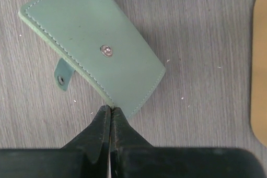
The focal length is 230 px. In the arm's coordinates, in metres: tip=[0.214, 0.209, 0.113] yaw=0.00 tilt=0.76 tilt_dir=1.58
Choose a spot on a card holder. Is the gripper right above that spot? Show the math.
Card holder: at (91, 53)
Where the gripper would land: (111, 89)
Gap right in the image ~ -0.010 m
Gap up in the image ~ 0.038 m
Image right, in the arm's axes = (cos(yaw), sin(yaw)) = (cos(0.00), sin(0.00)) = (1.000, 0.000)
Image up, in the arm's axes = (-sin(yaw), cos(yaw)) = (0.000, 1.000)
Move = gap right * image right + gap up * image up = -0.010 * (1.000, 0.000) + 0.038 * (0.000, 1.000) = (-0.010, 0.038) m
Goal = tip + move = (0.214, 0.209) + (-0.010, 0.038) = (0.204, 0.247) m
Length of the move = sqrt((-0.010)**2 + 0.038**2) = 0.039 m
Lined up (within 0.02 m)? 0.039 >= 0.02, so no
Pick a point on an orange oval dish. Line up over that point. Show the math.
Orange oval dish: at (264, 113)
Where the gripper would land: (111, 89)
Gap right in the image ~ 0.147 m
Gap up in the image ~ -0.018 m
Image right, in the arm's axes = (cos(yaw), sin(yaw)) = (cos(0.00), sin(0.00)) = (1.000, 0.000)
Image up, in the arm's axes = (-sin(yaw), cos(yaw)) = (0.000, 1.000)
Move = gap right * image right + gap up * image up = 0.147 * (1.000, 0.000) + (-0.018) * (0.000, 1.000) = (0.147, -0.018) m
Goal = tip + move = (0.214, 0.209) + (0.147, -0.018) = (0.361, 0.191) m
Length of the move = sqrt(0.147**2 + (-0.018)**2) = 0.148 m
Lined up before the move (within 0.02 m)? 0.148 >= 0.02, so no
